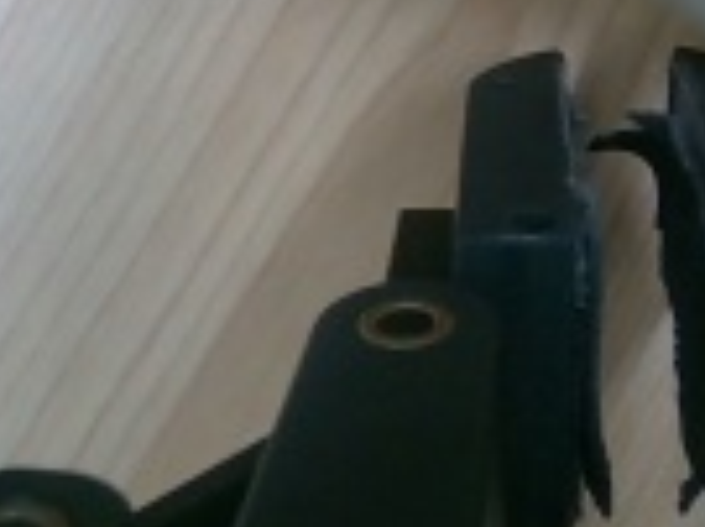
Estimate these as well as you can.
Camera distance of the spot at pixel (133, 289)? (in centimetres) 11.3
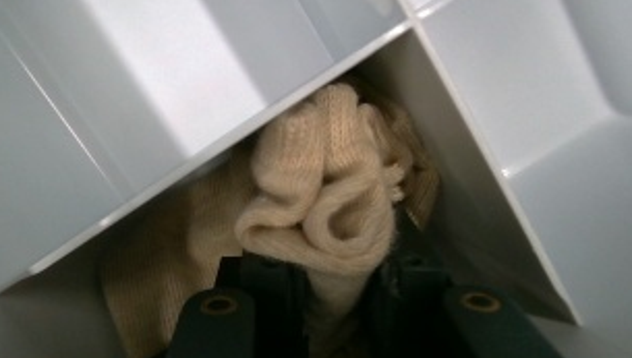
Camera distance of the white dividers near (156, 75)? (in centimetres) 11.5
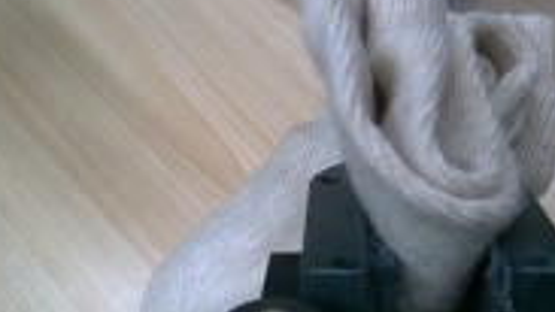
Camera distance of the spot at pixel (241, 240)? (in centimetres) 10.3
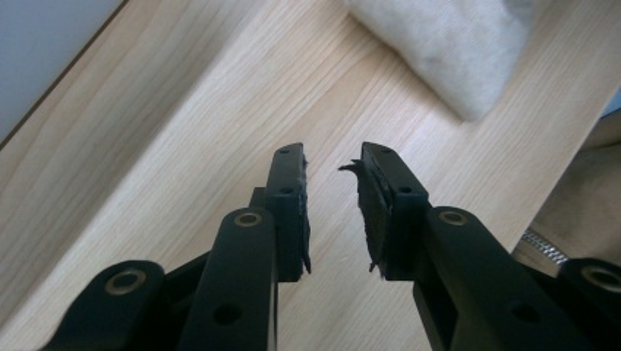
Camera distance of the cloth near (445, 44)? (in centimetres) 14.3
